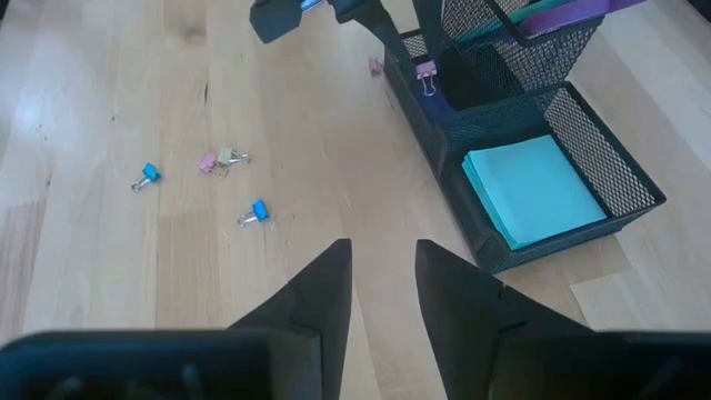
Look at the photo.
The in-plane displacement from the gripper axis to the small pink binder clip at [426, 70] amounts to 2 inches to the right and 2 inches up.
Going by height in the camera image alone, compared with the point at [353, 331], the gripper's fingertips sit higher.
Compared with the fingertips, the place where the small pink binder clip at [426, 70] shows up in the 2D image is higher.
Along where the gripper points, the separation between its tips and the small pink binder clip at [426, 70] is 9 inches.
